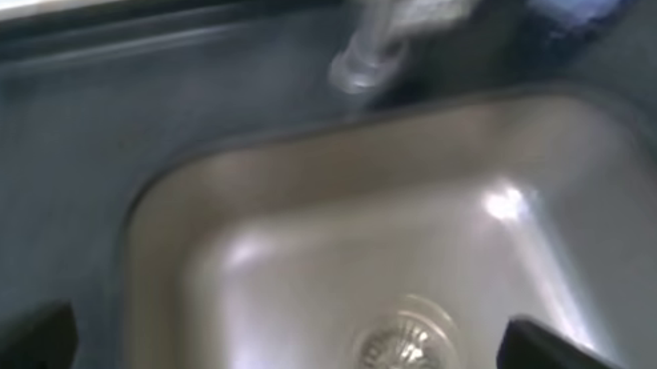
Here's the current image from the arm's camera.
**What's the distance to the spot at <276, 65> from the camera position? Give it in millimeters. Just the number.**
319

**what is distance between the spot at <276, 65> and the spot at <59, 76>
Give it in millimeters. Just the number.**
161

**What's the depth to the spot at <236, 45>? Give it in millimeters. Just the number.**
322

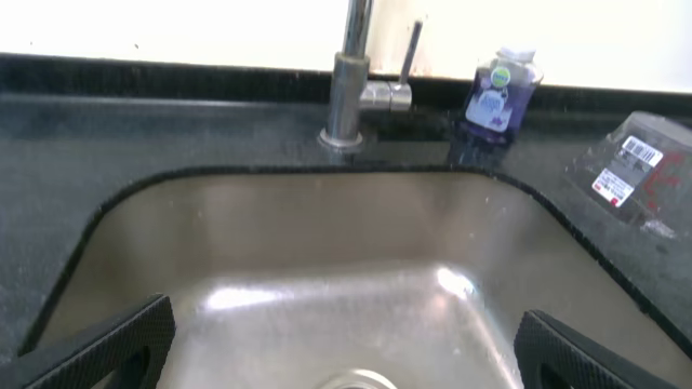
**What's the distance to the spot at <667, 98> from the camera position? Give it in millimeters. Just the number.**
622

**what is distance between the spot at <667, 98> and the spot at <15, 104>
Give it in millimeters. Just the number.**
949

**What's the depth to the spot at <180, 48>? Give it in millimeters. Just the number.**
412

